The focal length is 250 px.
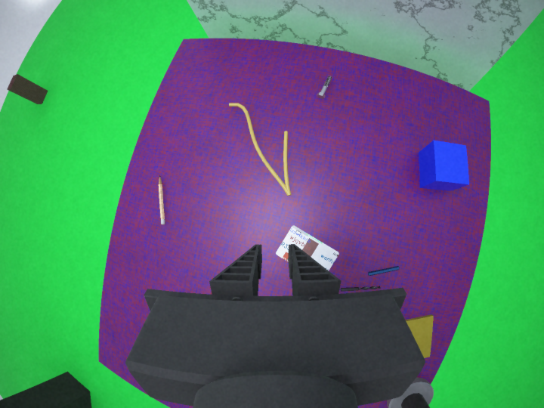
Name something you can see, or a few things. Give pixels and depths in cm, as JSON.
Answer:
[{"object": "card", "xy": [308, 246], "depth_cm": 38.3}, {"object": "bolt", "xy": [324, 88], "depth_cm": 39.8}, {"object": "pencil", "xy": [161, 202], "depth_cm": 42.7}, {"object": "block", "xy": [443, 166], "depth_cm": 30.2}]

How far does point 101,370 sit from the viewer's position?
3.707 feet

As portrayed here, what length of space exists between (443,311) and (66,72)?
2.836m

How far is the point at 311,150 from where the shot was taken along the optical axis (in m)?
0.400

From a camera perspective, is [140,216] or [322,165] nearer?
[322,165]

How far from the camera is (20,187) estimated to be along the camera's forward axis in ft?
4.808

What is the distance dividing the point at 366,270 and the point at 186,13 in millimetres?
1859

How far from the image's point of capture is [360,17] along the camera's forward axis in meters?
0.391

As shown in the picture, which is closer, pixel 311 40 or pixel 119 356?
pixel 119 356

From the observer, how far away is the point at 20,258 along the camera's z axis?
138.3 centimetres

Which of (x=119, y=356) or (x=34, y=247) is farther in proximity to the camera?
(x=34, y=247)

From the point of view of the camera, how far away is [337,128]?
1.302 feet

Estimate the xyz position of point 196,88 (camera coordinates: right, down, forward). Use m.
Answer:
(-0.153, -0.234, 0.453)

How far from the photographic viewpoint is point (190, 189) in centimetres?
42.8

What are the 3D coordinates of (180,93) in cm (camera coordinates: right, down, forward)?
(-18.7, -22.8, 45.7)

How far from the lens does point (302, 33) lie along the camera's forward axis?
0.500 m

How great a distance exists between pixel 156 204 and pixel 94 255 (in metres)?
1.174

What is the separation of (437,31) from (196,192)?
0.574 meters
